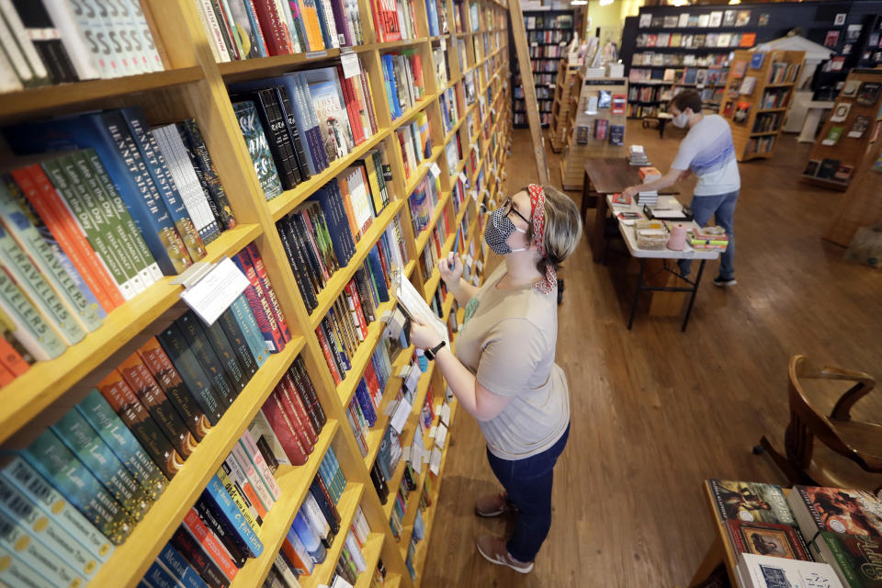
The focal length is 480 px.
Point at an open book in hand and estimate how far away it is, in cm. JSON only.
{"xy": [417, 305], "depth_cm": 130.6}
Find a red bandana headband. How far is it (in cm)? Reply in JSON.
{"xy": [540, 235], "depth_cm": 117.7}
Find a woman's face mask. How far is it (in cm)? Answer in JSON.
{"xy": [502, 229], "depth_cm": 122.3}
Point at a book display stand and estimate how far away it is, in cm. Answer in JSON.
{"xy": [593, 125], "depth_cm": 428.7}
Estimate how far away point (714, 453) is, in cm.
199.9
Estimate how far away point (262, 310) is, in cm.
90.6
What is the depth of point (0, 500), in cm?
57.0
